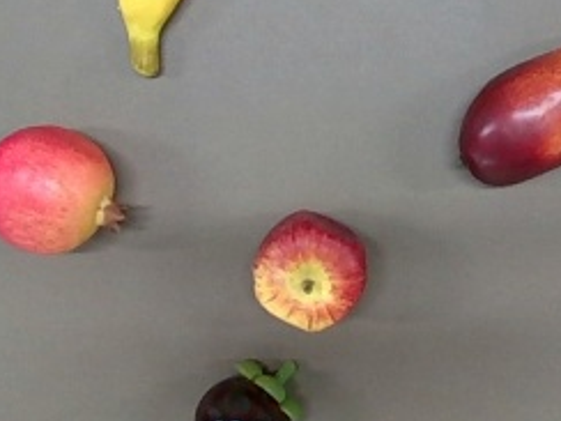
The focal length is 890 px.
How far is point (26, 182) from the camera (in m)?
0.51
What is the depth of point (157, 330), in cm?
59.4
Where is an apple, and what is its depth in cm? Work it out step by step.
Location: (309, 268)
Edge pixels: (260, 245), (361, 296)
Span in the image = √((361 − 260)² + (296 − 245)²) = 113 px
Actual span ≈ 6.6 cm
Distance = focal length × actual span ÷ span in the image = 890 × 6.6 ÷ 113 = 52.0 cm
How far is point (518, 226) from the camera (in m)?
0.57
